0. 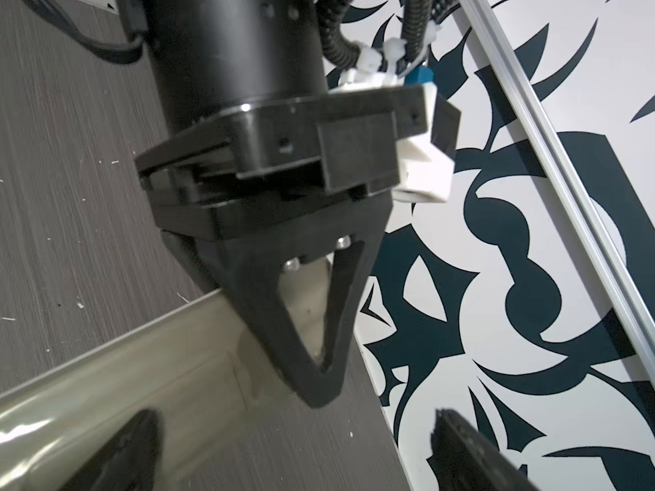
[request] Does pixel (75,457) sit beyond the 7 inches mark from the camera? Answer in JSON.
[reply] {"result": false}
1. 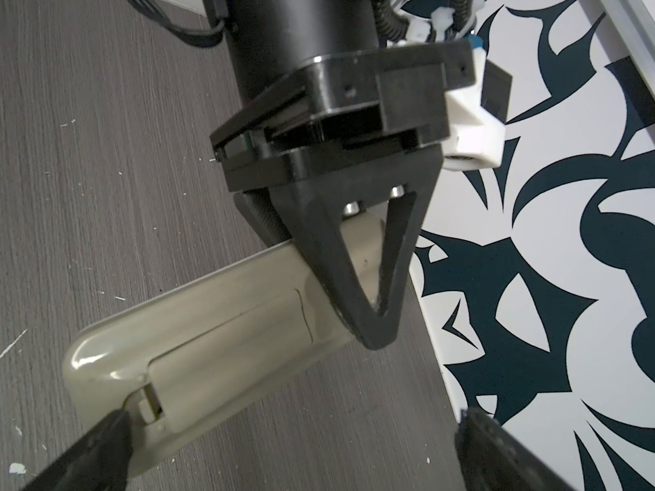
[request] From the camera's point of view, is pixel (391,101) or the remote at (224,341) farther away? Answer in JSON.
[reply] {"result": "remote at (224,341)"}
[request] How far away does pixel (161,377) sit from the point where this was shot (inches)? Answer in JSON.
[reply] {"result_in": 4.0}
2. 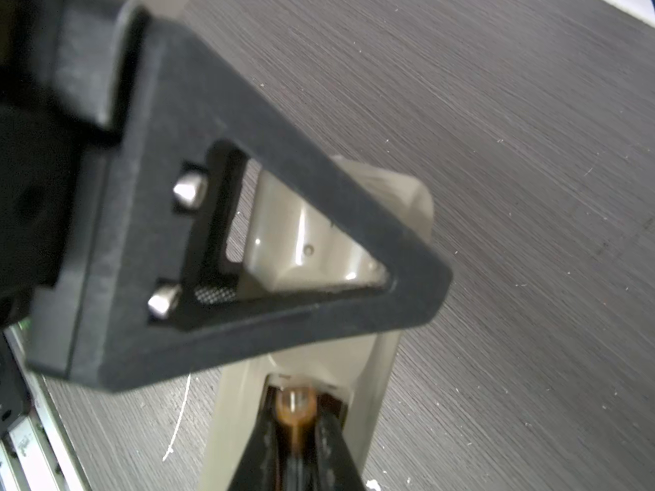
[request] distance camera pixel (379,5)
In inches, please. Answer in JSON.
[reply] {"result_in": 16.7}
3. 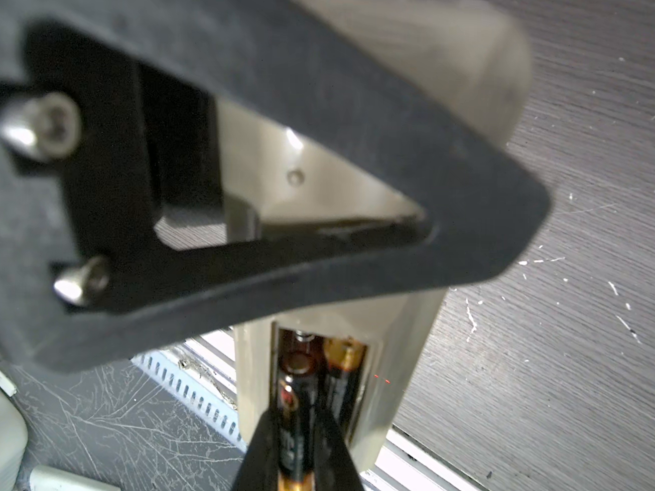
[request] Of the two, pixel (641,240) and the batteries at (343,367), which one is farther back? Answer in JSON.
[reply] {"result": "pixel (641,240)"}
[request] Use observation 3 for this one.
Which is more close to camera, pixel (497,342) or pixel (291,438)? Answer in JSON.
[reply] {"result": "pixel (291,438)"}
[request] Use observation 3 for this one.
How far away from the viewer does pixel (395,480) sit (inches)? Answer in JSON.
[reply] {"result_in": 12.4}
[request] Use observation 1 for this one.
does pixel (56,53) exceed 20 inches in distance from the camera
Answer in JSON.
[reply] {"result": false}
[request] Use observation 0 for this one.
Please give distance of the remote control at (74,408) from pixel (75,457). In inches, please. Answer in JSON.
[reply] {"result_in": 0.4}
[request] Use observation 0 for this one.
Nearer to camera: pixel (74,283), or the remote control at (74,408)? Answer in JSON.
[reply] {"result": "remote control at (74,408)"}
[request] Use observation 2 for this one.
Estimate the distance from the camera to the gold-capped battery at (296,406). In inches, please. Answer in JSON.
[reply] {"result_in": 3.5}
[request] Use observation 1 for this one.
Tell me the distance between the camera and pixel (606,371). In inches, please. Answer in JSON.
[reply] {"result_in": 20.3}
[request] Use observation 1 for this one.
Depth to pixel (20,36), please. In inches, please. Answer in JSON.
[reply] {"result_in": 12.9}
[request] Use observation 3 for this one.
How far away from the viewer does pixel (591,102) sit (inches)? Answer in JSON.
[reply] {"result_in": 8.6}
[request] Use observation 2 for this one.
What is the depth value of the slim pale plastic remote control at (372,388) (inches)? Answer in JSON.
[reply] {"result_in": 3.9}
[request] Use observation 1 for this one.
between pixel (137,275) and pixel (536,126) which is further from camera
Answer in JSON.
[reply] {"result": "pixel (536,126)"}
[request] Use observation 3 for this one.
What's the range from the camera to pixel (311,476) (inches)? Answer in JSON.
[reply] {"result_in": 3.7}
